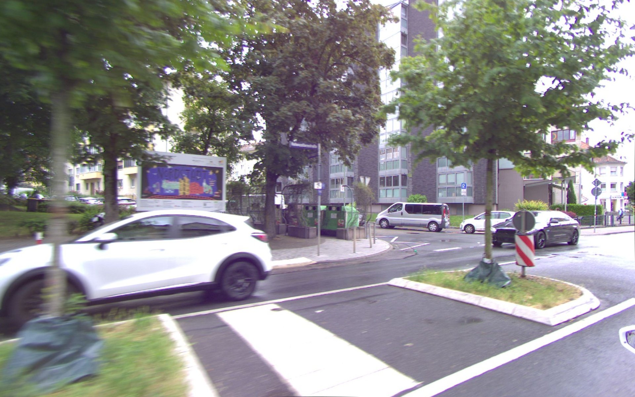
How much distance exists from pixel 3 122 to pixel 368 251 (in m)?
17.3

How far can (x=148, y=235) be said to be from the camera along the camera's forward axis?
4.99m

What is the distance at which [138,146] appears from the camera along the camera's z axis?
9.65 metres

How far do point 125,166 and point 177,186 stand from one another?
152 feet

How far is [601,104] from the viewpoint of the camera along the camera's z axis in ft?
15.7

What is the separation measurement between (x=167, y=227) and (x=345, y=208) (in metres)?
11.6

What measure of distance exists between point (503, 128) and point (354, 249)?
7.25 meters

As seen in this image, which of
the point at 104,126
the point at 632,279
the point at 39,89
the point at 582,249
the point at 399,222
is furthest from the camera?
the point at 399,222

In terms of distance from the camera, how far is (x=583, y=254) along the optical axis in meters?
9.92

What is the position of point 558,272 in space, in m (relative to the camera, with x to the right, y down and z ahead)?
(5.17, 1.48, 7.07)

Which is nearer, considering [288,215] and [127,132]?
[127,132]

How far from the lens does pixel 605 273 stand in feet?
23.3

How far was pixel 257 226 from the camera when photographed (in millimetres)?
5982

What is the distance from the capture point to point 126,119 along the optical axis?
10.3m

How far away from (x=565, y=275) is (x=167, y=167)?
11.8 meters

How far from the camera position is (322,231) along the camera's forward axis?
16801mm

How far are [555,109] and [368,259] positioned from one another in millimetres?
8858

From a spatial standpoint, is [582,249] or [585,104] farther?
[582,249]

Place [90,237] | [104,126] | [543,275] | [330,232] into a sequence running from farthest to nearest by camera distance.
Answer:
[330,232]
[104,126]
[543,275]
[90,237]

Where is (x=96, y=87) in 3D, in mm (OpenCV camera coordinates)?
(-2100, -1021, 3065)

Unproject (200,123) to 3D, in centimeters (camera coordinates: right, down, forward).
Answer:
(-763, -478, 2083)

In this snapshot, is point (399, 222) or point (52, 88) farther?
point (399, 222)

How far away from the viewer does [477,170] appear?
2842cm
